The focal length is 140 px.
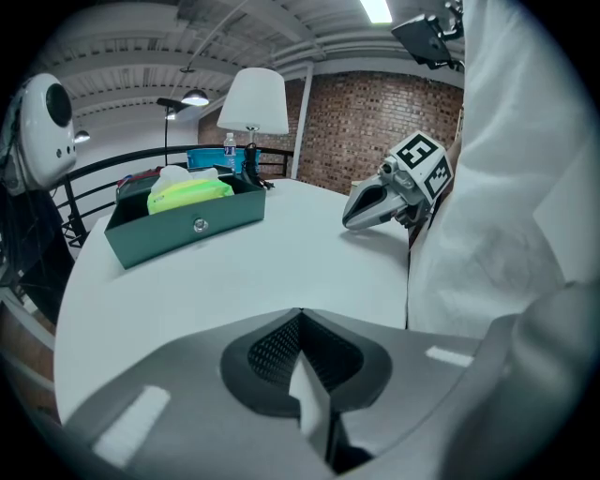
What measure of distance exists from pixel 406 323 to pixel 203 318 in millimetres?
194

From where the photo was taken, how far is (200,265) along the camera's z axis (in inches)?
5.75

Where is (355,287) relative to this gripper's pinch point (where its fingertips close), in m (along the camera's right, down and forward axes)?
(0.057, 0.004, 0.045)

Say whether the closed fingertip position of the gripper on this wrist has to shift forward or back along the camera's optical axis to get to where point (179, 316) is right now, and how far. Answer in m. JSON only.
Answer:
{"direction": "back", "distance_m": 0.018}

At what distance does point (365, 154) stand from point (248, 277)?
227.8 centimetres

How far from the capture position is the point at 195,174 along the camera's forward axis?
0.204 meters

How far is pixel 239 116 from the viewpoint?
10.66 inches

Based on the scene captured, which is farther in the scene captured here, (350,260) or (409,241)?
(409,241)

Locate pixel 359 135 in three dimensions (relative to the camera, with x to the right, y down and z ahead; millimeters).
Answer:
(862, -1502, 1695)

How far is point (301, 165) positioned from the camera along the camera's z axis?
7.877 ft

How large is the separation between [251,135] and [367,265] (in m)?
0.485

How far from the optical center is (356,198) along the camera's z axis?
24.3cm

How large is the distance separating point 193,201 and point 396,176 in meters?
0.308

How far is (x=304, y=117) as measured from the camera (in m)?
1.951

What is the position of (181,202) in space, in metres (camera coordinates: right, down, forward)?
(-0.163, -0.049, 0.158)

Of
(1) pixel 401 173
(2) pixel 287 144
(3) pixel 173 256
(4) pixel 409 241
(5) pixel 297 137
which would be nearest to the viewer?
(3) pixel 173 256

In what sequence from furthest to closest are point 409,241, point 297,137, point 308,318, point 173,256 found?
1. point 297,137
2. point 409,241
3. point 173,256
4. point 308,318

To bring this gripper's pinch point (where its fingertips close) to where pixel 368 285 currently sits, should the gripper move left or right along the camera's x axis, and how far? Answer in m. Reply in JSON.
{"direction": "right", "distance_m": 0.077}

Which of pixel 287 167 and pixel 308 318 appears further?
pixel 287 167

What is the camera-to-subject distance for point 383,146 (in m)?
1.575

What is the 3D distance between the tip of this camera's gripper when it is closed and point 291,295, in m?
0.030

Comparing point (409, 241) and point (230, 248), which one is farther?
point (409, 241)

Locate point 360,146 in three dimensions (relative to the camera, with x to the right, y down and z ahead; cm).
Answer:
(87.9, -134.3, 175.5)

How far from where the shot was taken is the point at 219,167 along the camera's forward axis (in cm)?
32.9

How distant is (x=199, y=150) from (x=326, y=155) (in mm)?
2012

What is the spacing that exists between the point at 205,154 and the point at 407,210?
0.878 meters

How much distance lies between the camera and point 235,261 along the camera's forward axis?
16.4cm
